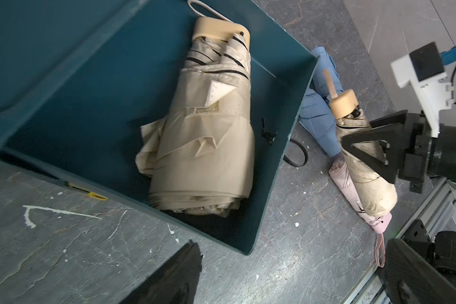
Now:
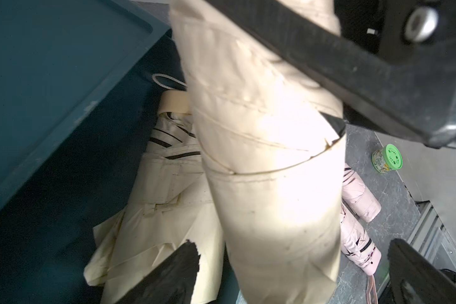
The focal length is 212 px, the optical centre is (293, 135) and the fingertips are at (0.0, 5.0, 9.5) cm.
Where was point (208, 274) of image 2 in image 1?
[242, 174]
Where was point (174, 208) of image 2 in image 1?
[213, 113]
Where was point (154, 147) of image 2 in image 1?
[192, 64]
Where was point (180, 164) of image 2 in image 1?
[217, 77]
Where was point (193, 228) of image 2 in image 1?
[229, 132]
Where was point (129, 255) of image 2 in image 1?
[174, 147]
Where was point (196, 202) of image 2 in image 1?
[231, 112]
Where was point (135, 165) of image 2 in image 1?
[172, 80]
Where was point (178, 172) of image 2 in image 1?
[215, 84]
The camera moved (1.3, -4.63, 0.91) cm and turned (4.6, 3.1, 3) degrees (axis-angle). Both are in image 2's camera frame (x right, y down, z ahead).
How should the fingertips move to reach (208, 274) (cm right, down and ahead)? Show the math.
Match in image 1: (242, 174)
Lens distortion: small
With the camera's turn undone = (242, 174) rotated by (-4.6, -3.1, -3) degrees = (231, 196)
Disparity in y = 196 - 274 = -78 px
Pixels from centre = 196 - 135 = 61 px
Depth = (focal length * move down - pixels from centre * move ahead) / disparity = (212 * (-4.63) - 61 * 0.91) / (-78) = (-981.56 - 55.51) / (-78) = -1037.07 / (-78) = 13.3 cm
Right of the camera ~ -5.3 cm
Down from the camera ~ 8.2 cm
From the fingertips = (right, down, depth) - fingertips = (-5.3, 8.2, 13.3) - (0.0, 5.0, 9.5) = (-5.3, 3.2, 3.8) cm
Between the fingers? no
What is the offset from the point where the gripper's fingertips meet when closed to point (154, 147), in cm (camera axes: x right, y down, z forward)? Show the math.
Match in image 1: (192, 64)
Lens distortion: small, but non-square pixels can throw off triangulation
Estimated depth ~ 16.9 cm
Right of the camera = (x - centre x) * depth / focal length = (154 - 293) * 16.9 / 212 = -11.1 cm
Down from the camera = (y - centre y) * depth / focal length = (147 - 135) * 16.9 / 212 = 1.0 cm
From the fingertips = (right, down, depth) - fingertips = (-11.1, 1.0, 16.9) - (0.0, 5.0, 9.5) = (-11.1, -4.0, 7.4) cm
Between the fingers? no
